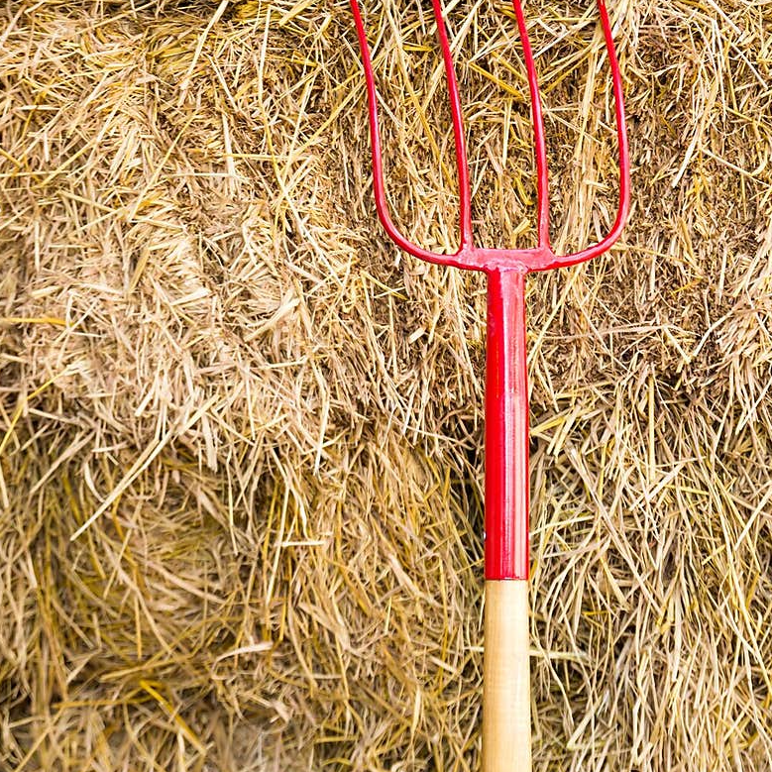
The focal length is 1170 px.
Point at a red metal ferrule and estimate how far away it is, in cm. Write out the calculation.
Pixel: (507, 431)
Endpoints: (504, 272), (507, 580)
Apparent size = sqrt((507 - 504)**2 + (580 - 272)**2) = 308 px
Real size ~ 24.1 cm
Depth = focal length * real size / apparent size = 1170 * 24.1 / 308 = 91.5 cm
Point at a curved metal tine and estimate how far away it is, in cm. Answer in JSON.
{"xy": [378, 142], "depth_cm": 94.4}
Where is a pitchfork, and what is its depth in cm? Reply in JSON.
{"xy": [500, 505], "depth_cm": 91.0}
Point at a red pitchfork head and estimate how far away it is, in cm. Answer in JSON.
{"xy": [539, 145], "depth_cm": 95.5}
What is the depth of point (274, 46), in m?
0.983
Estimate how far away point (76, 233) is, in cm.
93.2
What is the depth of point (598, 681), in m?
1.001
